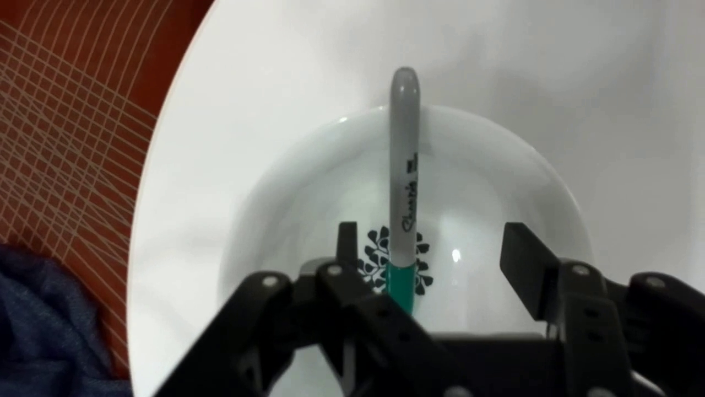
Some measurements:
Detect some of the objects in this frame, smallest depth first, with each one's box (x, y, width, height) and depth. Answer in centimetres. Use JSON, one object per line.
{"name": "gray sharpie marker", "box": [386, 67, 34, 246], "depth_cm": 13.7}
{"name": "white bowl", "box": [219, 106, 374, 290], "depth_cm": 17.4}
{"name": "dark blue cloth", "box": [0, 244, 132, 153], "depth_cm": 44.8}

